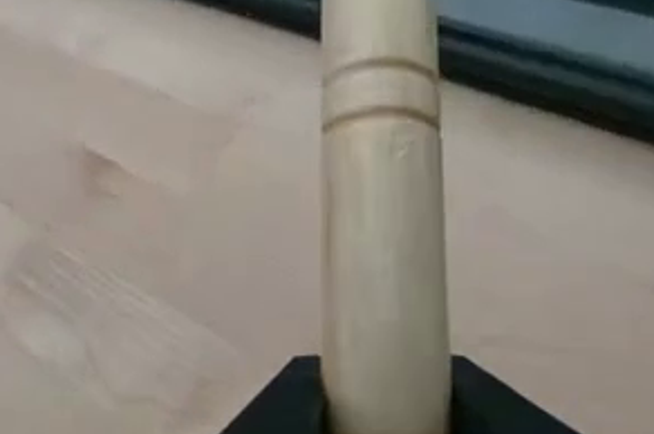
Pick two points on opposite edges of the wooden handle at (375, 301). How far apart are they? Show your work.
Physical size: about 1.6 cm
Edge pixels: (326, 303), (447, 300)
Size in the image = sqrt((447 - 326)^2 + (303 - 300)^2) = 121 px
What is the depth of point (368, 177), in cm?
9.7
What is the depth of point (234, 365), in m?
0.275
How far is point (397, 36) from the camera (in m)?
0.102
